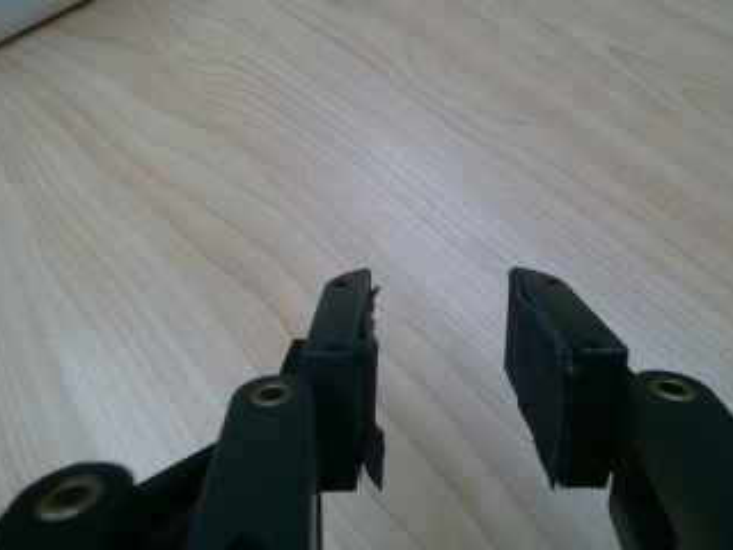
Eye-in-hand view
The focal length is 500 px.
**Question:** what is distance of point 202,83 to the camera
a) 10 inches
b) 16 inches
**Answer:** a

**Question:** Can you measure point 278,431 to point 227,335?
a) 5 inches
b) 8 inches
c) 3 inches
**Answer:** a

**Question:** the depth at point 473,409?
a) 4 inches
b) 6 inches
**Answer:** b

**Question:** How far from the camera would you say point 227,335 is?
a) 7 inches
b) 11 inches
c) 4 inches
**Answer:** a

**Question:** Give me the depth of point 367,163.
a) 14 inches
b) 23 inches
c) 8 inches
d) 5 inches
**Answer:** c

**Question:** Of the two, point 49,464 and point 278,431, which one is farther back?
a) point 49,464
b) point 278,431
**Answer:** a

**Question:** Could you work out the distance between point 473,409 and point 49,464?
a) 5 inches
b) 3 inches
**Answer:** a

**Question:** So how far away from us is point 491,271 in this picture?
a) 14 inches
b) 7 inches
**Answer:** b

